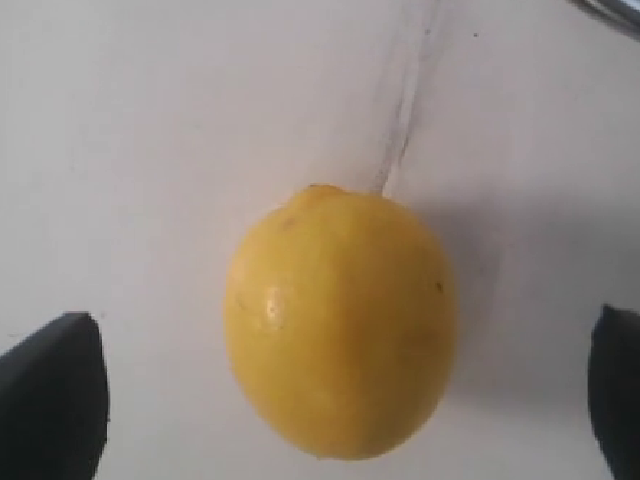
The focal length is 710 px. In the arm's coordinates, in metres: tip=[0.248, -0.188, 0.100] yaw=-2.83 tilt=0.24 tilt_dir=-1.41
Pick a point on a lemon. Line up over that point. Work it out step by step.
Lemon: pixel (343, 320)
Spot straight below the gripper: (341, 306)
Error right in the image ≈ 0.000 m
Error up in the image ≈ -0.003 m
Image right, in the arm's axes = (cos(yaw), sin(yaw)) = (cos(-2.83), sin(-2.83)) = (-0.952, -0.307)
Image up, in the arm's axes = (-sin(yaw), cos(yaw)) = (0.307, -0.952)
Move = error right × image right + error up × image up = 0.000 × (-0.952, -0.307) + (-0.003) × (0.307, -0.952) = (-0.001, 0.003) m
New position = tip + move = (0.248, -0.188) + (-0.001, 0.003) = (0.247, -0.185) m
Distance to move = √((-0.001)² + 0.003²) = 0.003 m
Lined up already (within 0.02 m)? 0.003 < 0.02, so yes
